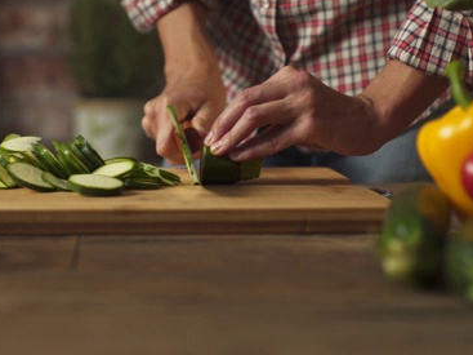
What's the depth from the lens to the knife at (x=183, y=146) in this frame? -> Estimated at 142 centimetres.
